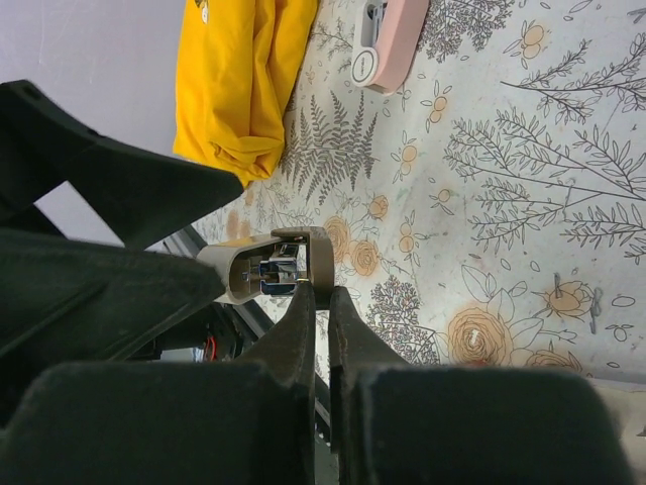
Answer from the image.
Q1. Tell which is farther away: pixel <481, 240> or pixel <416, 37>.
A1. Of pixel <481, 240> and pixel <416, 37>, the more remote from the camera is pixel <416, 37>.

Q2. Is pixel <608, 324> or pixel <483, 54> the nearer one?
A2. Comparing pixel <608, 324> with pixel <483, 54>, the nearer to the camera is pixel <608, 324>.

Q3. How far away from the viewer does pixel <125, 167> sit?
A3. The camera is separated from pixel <125, 167> by 20.1 cm.

